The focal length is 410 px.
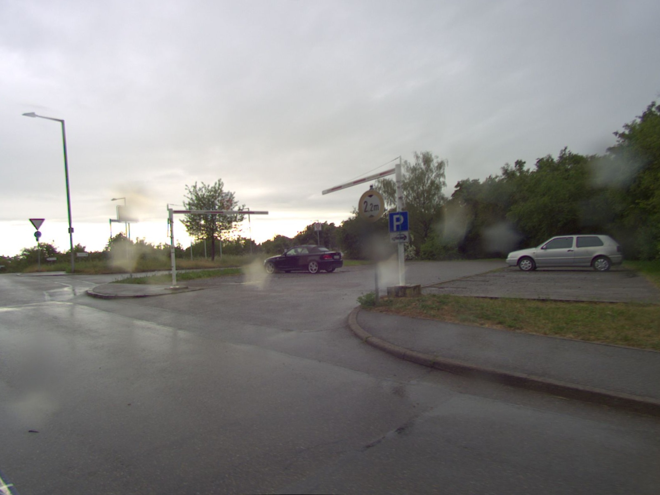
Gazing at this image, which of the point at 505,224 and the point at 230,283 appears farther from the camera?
the point at 505,224

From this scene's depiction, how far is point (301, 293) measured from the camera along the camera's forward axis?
10226 millimetres

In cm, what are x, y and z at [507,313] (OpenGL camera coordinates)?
(275, -100, -666)

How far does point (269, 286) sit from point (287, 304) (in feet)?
13.4

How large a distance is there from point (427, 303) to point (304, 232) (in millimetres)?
68453

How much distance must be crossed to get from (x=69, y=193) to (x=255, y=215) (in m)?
14.8

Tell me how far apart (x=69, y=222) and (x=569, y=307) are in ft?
76.7

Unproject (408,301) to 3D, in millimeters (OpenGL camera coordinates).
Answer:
(1428, -961, -7689)

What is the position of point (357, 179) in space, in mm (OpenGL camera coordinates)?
(598, 1496, -9326)

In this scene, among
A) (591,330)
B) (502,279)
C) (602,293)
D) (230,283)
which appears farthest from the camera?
(230,283)

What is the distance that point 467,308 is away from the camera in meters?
7.14

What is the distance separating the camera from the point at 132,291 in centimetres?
1229

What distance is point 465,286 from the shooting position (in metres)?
11.2

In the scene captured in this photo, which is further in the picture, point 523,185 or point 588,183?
point 523,185

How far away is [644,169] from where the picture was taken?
542 inches

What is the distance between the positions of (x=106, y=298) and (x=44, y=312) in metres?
1.86

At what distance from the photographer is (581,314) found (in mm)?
6352

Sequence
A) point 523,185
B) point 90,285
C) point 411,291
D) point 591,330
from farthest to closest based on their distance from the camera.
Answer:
point 523,185
point 90,285
point 411,291
point 591,330

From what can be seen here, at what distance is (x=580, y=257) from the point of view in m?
16.4

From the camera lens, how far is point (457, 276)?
1436 cm

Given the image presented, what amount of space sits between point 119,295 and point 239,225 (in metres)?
25.8

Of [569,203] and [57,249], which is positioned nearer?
[569,203]

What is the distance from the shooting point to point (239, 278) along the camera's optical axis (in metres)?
17.2
